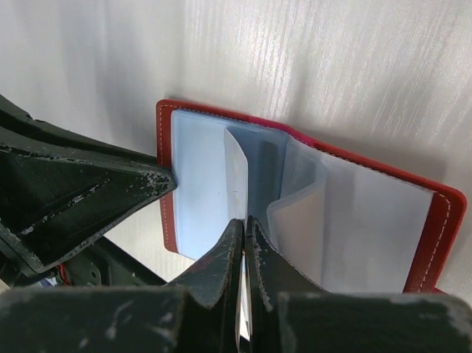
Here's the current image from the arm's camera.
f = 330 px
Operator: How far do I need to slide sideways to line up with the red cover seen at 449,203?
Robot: Looks like 0.078 m to the right.
